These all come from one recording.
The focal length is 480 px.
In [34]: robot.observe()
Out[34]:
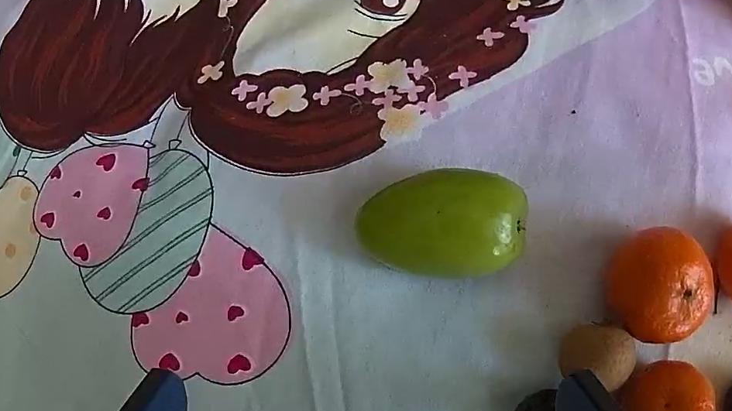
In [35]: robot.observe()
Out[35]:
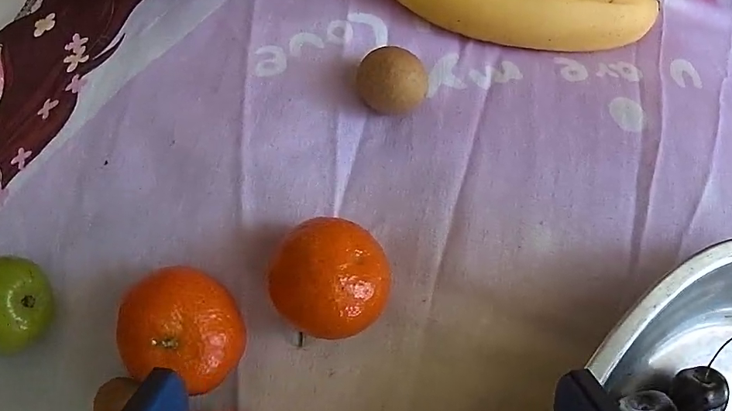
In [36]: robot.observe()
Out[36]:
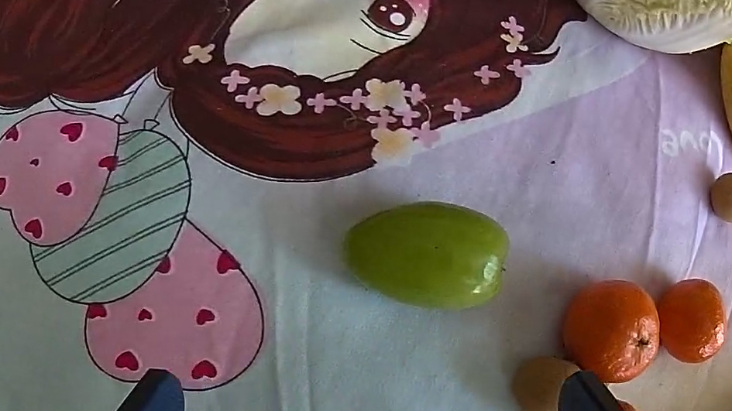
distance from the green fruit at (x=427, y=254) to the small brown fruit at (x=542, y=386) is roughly 0.065 meters
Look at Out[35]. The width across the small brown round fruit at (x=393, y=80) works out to 0.026 meters.
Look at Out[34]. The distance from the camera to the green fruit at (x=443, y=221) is 0.142 meters.
